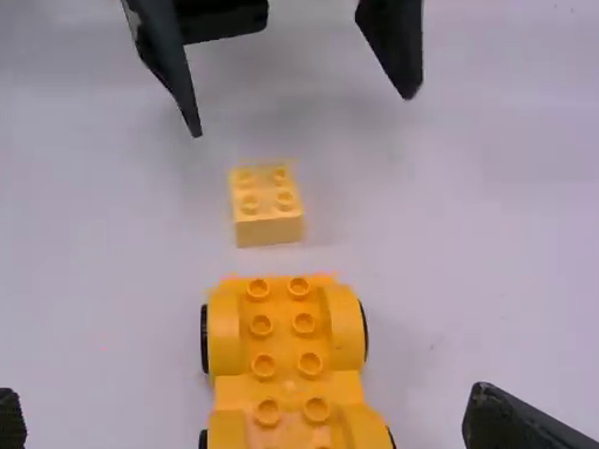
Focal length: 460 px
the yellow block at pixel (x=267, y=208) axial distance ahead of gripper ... 129 mm
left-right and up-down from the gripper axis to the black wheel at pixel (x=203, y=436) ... Left 12 mm and down 46 mm
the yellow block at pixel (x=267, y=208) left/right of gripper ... Right
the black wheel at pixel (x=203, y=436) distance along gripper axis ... 34 mm
